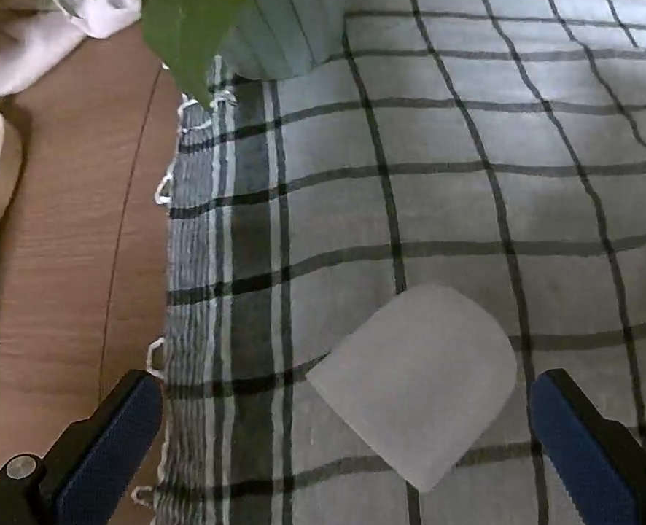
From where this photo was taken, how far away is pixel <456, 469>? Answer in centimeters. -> about 18.7 centimetres
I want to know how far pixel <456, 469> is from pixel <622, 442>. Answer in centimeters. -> about 13.1 centimetres
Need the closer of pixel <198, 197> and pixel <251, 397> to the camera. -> pixel <251, 397>
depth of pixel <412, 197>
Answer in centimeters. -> about 24.7 centimetres
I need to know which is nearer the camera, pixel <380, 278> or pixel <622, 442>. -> pixel <622, 442>
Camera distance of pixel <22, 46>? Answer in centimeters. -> about 37.4 centimetres
